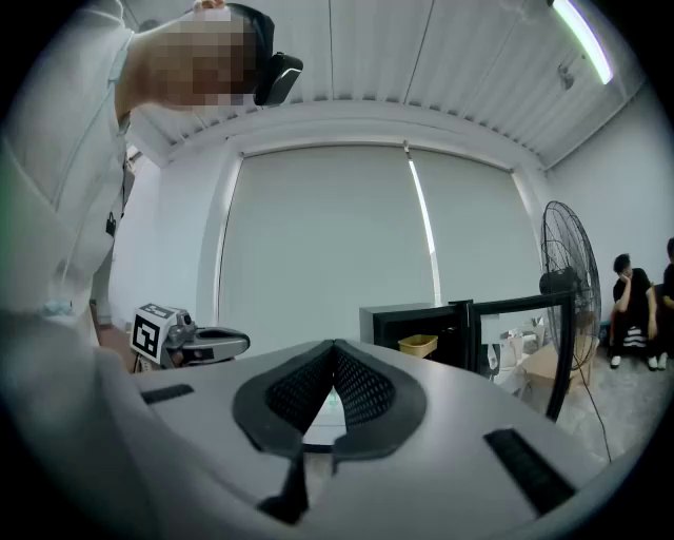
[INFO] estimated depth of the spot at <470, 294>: 1.10 meters
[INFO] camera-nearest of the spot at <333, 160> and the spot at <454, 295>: the spot at <454, 295>
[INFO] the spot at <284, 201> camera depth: 1.28 meters
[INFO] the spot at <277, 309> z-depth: 1.11 meters
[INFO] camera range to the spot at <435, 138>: 1.27 meters
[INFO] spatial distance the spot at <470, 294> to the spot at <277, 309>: 1.56 meters
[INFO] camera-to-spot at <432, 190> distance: 1.29 meters
